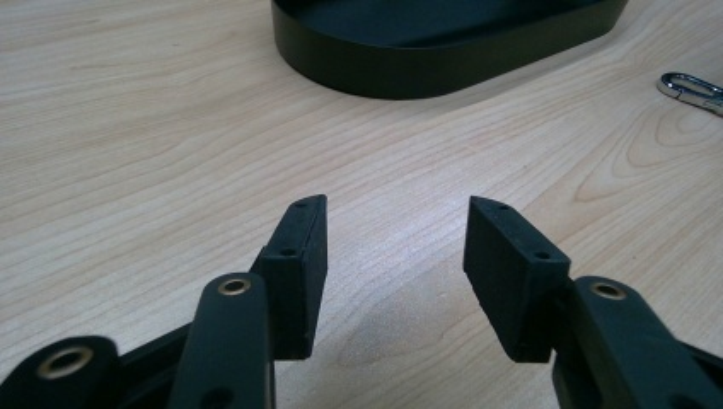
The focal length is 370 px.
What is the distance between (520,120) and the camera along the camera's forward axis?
204mm

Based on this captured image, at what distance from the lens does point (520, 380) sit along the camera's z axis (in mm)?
117

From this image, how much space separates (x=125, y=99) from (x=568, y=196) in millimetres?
231

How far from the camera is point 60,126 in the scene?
0.18 meters

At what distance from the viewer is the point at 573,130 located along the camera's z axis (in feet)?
0.66

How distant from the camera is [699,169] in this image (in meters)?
0.19

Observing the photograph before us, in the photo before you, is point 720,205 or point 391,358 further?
point 720,205

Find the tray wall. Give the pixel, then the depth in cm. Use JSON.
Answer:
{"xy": [401, 69], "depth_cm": 19.5}

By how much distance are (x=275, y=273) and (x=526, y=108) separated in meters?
0.19

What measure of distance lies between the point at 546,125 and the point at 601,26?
0.13 m

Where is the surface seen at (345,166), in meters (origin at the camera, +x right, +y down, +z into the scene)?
(-0.007, -0.018, 0.174)

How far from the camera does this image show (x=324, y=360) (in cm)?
11.8

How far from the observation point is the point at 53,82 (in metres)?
0.20

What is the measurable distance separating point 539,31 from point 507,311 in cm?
21.2

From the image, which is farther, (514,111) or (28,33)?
(28,33)

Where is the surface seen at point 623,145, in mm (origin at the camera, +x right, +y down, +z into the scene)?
(140, -31, 195)

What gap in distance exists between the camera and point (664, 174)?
182 mm

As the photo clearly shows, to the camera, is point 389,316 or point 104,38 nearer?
point 389,316
